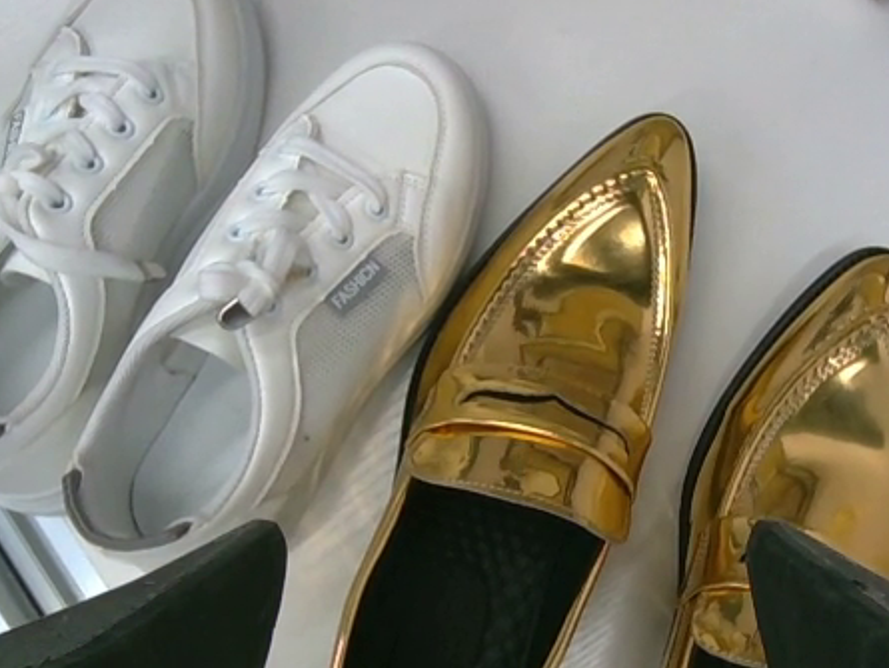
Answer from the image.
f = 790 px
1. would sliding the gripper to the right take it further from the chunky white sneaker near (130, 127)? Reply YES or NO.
YES
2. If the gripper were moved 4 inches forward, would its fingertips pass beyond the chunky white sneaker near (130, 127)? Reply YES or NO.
NO
